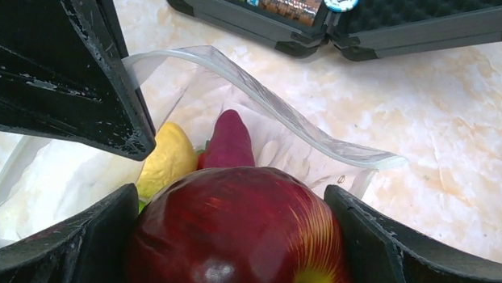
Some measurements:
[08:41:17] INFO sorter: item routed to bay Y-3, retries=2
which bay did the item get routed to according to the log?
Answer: bay Y-3
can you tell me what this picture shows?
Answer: a close-up from a gripper holding a shiny dark red apple by a clear plastic bag with other colourful fruit-like items in it.
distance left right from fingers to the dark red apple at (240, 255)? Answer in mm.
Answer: 3 right
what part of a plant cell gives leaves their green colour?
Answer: the chloroplasts
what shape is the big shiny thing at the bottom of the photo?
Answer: roundish
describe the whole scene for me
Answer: a dark red apple sits between black gripper fingers at the bottom, in front of a clear bag holding a yellow item and a purplish-red one. a black angular part juts in from the upper left. behind it all is a pale marbled surface with black containers at the top.
